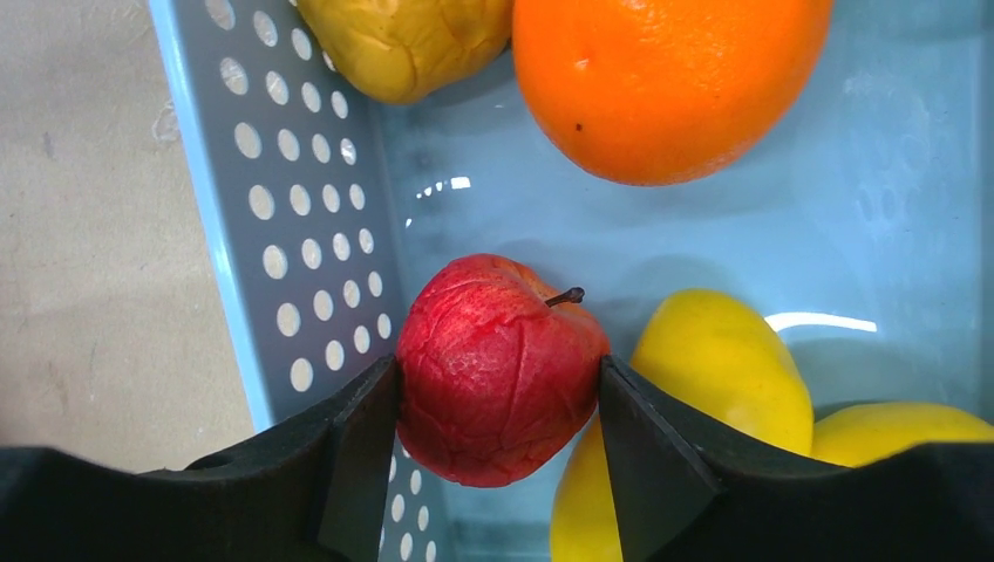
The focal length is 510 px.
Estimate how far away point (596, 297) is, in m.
0.181
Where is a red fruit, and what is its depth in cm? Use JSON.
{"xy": [502, 345], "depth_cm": 12.9}
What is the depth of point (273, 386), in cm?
11.8
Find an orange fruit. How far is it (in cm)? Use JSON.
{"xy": [660, 81], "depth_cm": 10.6}
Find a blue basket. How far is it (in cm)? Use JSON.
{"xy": [356, 190], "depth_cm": 16.4}
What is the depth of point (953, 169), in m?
0.154
